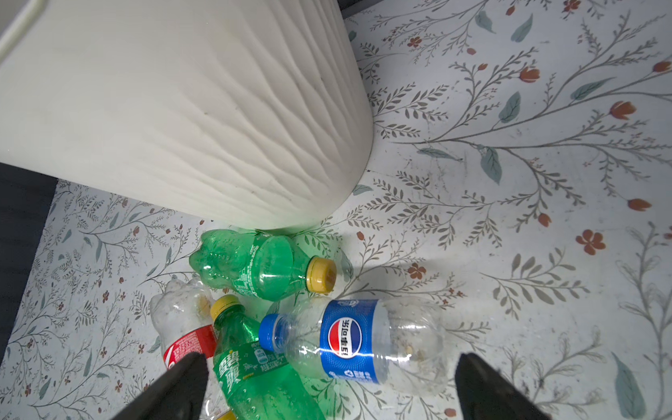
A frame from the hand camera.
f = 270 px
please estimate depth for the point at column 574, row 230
The estimated depth of the point at column 574, row 230 from the camera is 20.8 cm.
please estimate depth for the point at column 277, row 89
The estimated depth of the point at column 277, row 89 from the camera is 15.5 cm.
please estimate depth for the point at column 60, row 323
The estimated depth of the point at column 60, row 323 from the camera is 44.7 cm.
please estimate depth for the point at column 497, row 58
The estimated depth of the point at column 497, row 58 from the camera is 27.3 cm.
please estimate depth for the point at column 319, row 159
The estimated depth of the point at column 319, row 159 from the camera is 22.0 cm.
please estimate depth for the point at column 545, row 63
The estimated depth of the point at column 545, row 63 from the camera is 25.2 cm.
